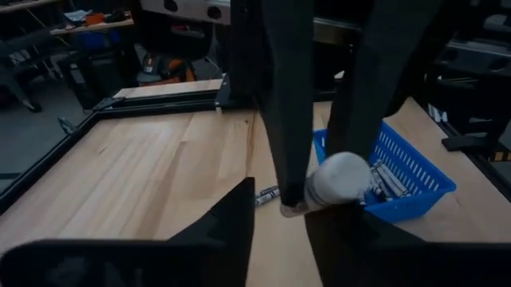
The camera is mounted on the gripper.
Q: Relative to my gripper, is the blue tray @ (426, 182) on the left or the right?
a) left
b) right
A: b)
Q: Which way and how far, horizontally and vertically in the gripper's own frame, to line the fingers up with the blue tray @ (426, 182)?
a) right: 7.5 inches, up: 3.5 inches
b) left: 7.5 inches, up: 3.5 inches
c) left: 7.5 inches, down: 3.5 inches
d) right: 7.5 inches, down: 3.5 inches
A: d)
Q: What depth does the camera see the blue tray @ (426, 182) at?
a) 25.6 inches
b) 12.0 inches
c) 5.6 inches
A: b)
